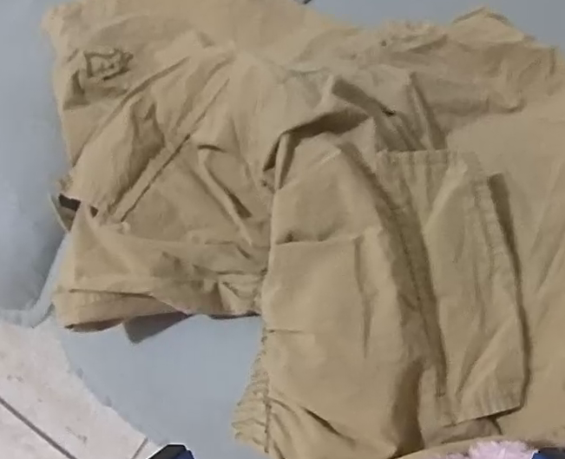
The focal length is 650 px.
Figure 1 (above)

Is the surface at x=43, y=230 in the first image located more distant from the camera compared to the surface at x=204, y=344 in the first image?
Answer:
Yes.
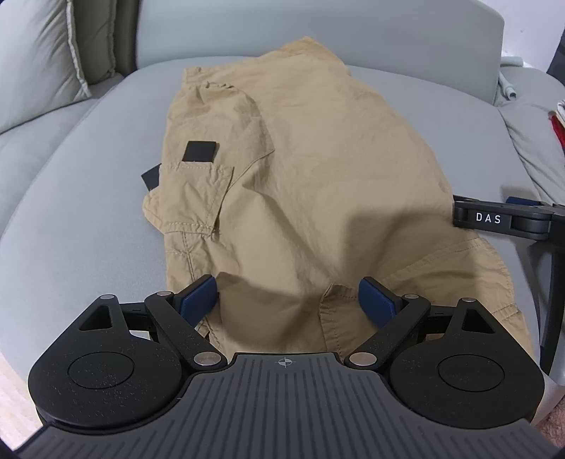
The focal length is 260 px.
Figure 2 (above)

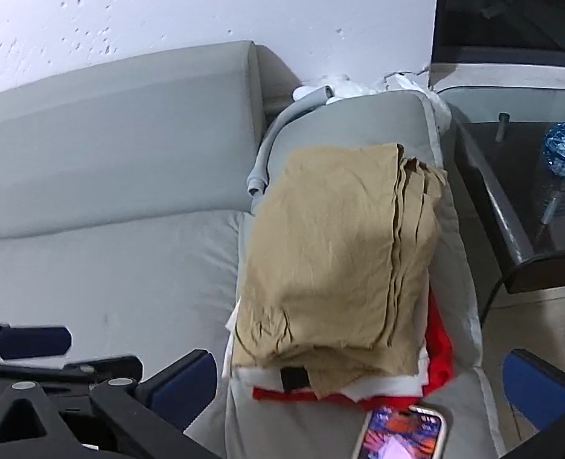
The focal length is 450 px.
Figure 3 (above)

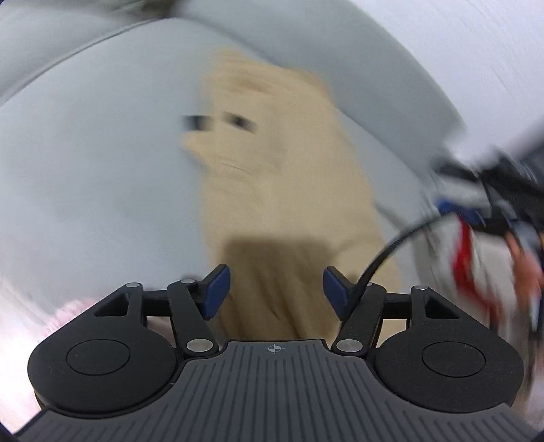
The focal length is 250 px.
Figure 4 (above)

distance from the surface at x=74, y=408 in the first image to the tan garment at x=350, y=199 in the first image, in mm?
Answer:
~569 mm.
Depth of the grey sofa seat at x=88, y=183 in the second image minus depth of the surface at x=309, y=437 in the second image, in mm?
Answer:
~233 mm.
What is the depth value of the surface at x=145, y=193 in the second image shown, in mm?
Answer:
~263 mm.
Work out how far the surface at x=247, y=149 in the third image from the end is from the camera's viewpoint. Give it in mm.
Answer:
~256 mm.
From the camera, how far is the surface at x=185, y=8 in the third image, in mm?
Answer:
~711 mm.
